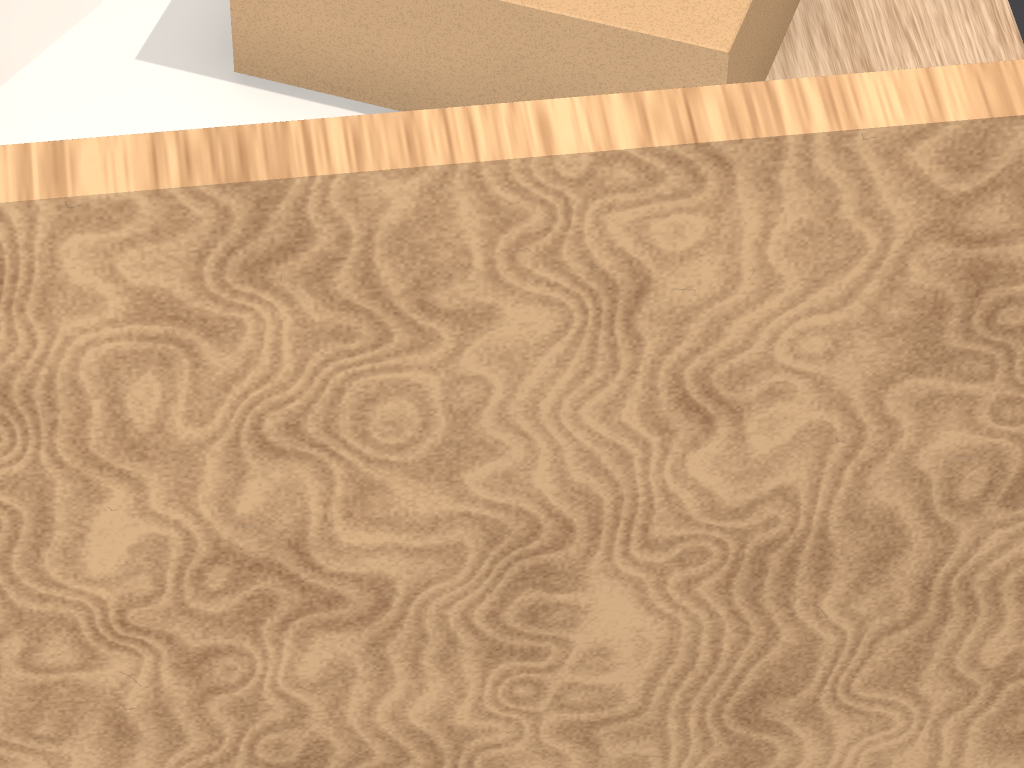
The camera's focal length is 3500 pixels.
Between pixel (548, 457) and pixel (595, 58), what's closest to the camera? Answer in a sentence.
In this photo, of pixel (548, 457) and pixel (595, 58), the one closer to the camera is pixel (548, 457).
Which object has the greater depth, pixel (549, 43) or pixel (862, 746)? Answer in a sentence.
Seen from the camera, of pixel (549, 43) and pixel (862, 746) the further one is pixel (549, 43).
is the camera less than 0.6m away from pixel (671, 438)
Nope
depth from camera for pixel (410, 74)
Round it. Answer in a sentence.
Pixel (410, 74) sits 1.5m from the camera.
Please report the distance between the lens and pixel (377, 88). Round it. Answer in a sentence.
Pixel (377, 88) is at a depth of 1.5m.
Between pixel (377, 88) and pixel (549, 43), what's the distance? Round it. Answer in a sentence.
The Euclidean distance from pixel (377, 88) to pixel (549, 43) measures 0.1m.
